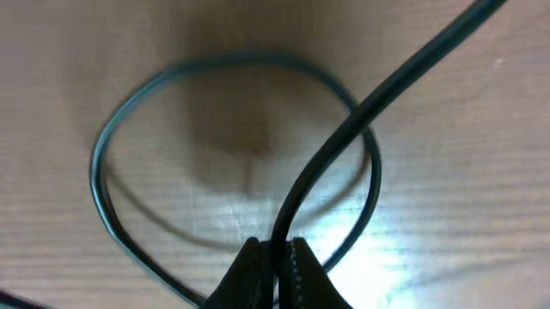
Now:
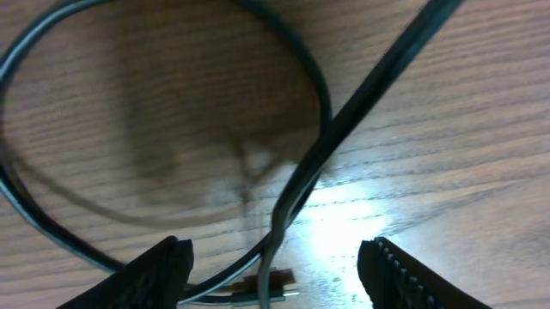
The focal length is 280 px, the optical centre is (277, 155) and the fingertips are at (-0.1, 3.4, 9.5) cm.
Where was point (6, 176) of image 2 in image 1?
[100, 188]
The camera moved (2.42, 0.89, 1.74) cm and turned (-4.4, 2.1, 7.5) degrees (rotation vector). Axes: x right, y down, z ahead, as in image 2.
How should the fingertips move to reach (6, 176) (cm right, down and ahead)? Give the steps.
In image 1: (100, 188)
Lens distortion: small
Corrected for the turn = (100, 188) rotated by (4.4, -2.1, -7.5) degrees = (92, 191)
Shift in x = 92 − 6 = 86 px
Pixels from centre = 92 − 277 = -185 px
Depth = (focal length × move right − pixels from centre × move ahead) / shift = (280 × 2.42 − (-185) × 1.74) / 86 = (677.6 − (-321.9)) / 86 = 999.5 / 86 = 11.6 cm
Right of the camera ≈ -11.4 cm
Down from the camera ≈ 0.9 cm
Offset = (right, down, depth) − fingertips = (-11.4, 0.9, 11.6) − (-0.1, 3.4, 9.5) = (-11.3, -2.5, 2.1) cm
Is that point where the fingertips would close? no
